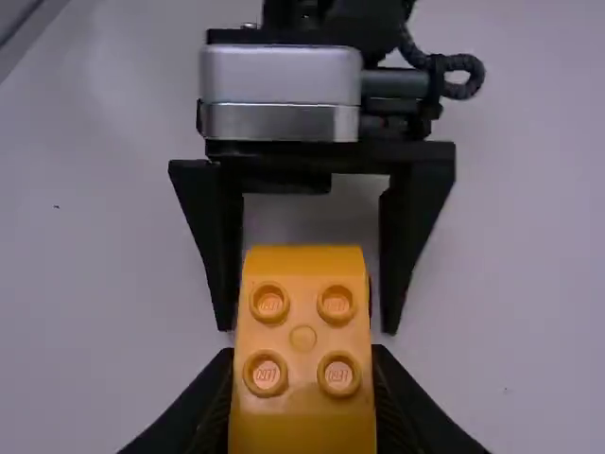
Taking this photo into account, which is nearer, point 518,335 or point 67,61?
point 518,335

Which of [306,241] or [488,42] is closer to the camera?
[306,241]

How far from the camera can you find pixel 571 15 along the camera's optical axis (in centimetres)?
34.8

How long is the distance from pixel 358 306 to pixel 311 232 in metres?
0.136

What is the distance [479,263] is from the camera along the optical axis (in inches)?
8.18

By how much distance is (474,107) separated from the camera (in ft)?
0.916

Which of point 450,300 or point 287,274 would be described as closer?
point 287,274

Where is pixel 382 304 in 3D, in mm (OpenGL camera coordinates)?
(39, -36, -186)

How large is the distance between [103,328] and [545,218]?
26.0cm

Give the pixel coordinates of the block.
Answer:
[302, 338]

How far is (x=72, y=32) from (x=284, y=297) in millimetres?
392

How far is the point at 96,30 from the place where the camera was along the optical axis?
0.346 m

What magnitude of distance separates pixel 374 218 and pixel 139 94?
0.699ft

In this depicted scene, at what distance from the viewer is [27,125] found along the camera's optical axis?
10.86 inches

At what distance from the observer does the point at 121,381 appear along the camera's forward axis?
0.177m

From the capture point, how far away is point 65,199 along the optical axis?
9.35 inches

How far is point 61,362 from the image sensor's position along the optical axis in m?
0.182

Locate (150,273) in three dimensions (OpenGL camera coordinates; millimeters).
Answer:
(-86, -24, -208)
